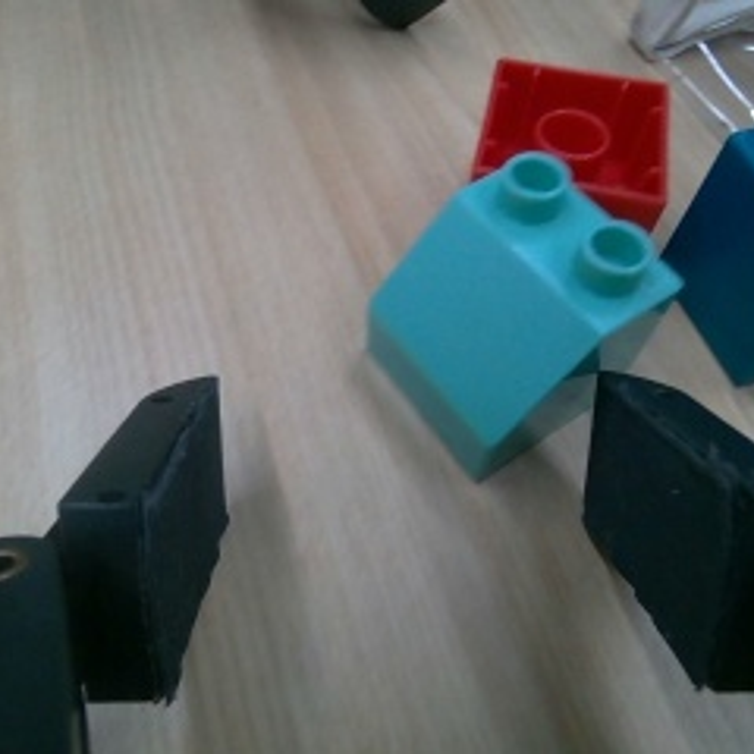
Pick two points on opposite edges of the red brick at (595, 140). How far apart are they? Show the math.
Real size ≈ 3.2 cm
Opposite edges: (484, 114), (667, 158)
Size in the image = √((667 − 484)² + (158 − 114)²) = 188 px
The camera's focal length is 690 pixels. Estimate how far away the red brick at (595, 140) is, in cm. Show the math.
Distance = focal length × real size ÷ size in the image = 690 × 3.2 ÷ 188 = 11.7 cm
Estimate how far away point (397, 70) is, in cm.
16.2
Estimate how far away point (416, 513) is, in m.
0.107
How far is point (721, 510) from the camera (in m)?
0.064
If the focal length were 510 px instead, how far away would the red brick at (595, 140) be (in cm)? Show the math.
Distance = focal length × real size ÷ size in the image = 510 × 3.2 ÷ 188 = 8.7 cm
